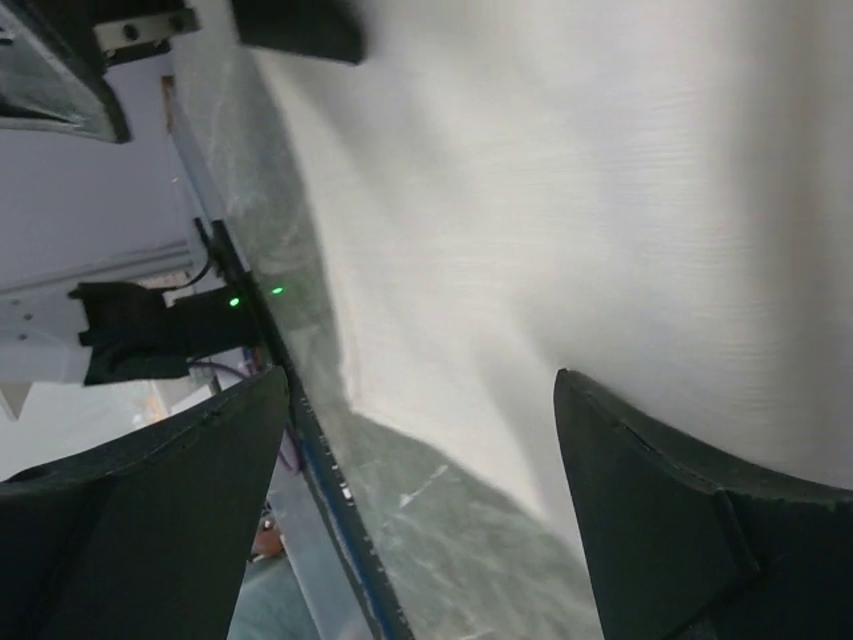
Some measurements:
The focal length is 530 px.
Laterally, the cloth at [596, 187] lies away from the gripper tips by 4 centimetres to the right.
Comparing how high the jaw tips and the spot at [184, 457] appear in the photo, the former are higher.
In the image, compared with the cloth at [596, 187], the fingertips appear lower.
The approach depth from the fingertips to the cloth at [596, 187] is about 3 centimetres.
